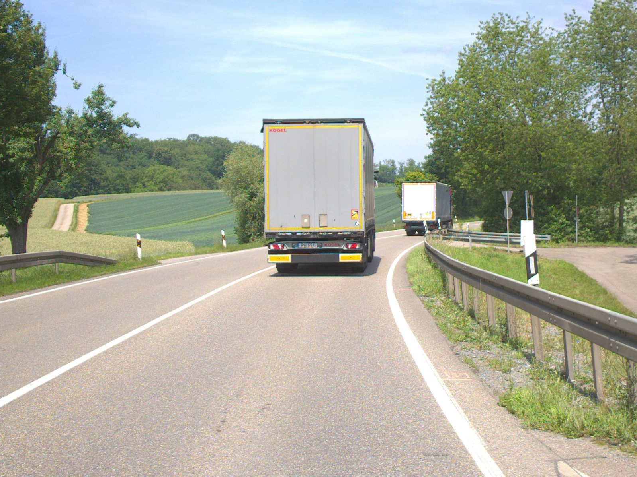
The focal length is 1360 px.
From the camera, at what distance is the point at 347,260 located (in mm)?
33458

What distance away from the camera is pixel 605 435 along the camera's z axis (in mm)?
9229

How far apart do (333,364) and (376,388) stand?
201cm

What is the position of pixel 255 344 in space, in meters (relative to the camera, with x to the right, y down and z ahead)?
(-0.75, 1.27, 16.32)

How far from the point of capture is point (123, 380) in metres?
12.8

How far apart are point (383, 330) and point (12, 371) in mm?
6107

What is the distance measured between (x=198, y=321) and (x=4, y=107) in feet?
61.1

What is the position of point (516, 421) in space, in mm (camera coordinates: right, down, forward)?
(1509, 1382, 10367)

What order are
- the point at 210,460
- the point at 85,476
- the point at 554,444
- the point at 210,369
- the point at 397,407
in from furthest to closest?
the point at 210,369 → the point at 397,407 → the point at 554,444 → the point at 210,460 → the point at 85,476

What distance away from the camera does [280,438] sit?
943cm

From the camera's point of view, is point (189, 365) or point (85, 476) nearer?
point (85, 476)

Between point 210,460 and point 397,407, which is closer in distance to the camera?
point 210,460

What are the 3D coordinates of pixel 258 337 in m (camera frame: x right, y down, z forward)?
(-0.77, 1.25, 17.37)

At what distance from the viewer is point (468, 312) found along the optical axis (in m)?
22.0

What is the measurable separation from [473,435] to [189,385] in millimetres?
3585

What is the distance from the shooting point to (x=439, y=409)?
428 inches

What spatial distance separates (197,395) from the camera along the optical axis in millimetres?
11758

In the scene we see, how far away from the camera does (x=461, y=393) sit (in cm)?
1190

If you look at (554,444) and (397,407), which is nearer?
(554,444)

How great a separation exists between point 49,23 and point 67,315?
1556 cm

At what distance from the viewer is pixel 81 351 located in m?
15.7

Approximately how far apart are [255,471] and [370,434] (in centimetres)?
160

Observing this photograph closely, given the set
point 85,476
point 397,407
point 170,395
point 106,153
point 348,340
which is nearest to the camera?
point 85,476
